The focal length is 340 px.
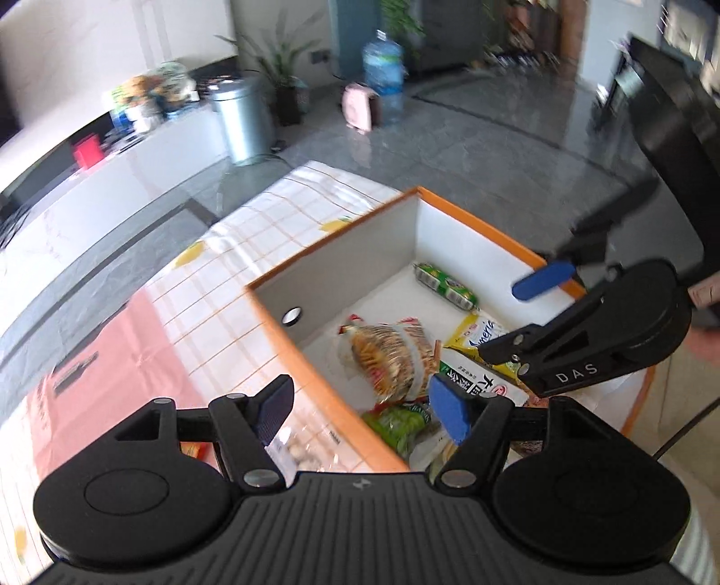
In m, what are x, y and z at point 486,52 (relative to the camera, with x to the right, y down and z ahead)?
(1.278, -2.535, 2.565)

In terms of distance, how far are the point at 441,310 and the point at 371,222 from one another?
0.13m

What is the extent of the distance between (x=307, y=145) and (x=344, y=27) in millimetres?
1141

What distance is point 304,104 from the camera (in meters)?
1.76

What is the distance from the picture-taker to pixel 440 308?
1.215 feet

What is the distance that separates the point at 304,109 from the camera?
1786mm

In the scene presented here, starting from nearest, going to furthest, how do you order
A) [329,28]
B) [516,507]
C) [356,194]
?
[516,507] < [356,194] < [329,28]

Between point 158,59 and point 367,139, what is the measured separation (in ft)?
3.90

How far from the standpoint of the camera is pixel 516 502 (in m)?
0.05

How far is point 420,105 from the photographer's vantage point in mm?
1829

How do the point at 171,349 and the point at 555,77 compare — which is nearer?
the point at 171,349

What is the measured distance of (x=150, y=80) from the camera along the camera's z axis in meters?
1.11

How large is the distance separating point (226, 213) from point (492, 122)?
1531 millimetres

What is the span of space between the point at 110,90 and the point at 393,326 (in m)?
1.75

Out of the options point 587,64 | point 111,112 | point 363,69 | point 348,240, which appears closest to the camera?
point 348,240

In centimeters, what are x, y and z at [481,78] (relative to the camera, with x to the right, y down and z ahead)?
(105.8, -196.6, 236.0)

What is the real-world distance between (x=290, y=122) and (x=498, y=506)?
202.3 cm

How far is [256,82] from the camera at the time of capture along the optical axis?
4.020 ft

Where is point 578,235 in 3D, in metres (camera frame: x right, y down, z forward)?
(0.139, -0.042, 0.181)

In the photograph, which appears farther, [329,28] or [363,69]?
[363,69]

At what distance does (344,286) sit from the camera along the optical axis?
0.35 meters

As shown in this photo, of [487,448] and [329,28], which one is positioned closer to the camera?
[487,448]

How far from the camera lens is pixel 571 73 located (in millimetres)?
3121
